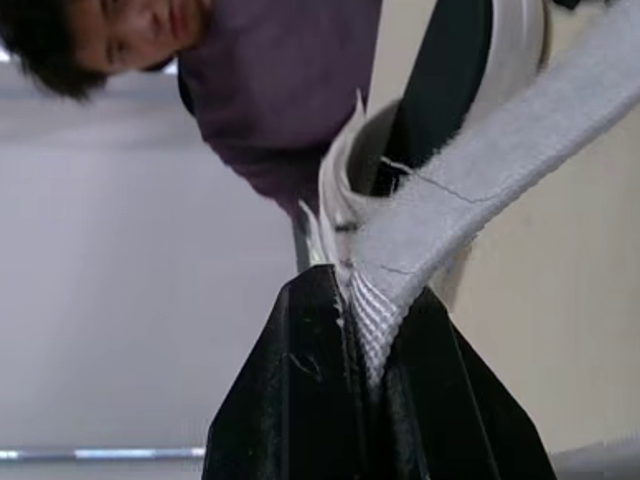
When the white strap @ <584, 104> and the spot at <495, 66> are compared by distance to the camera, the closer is the white strap @ <584, 104>.
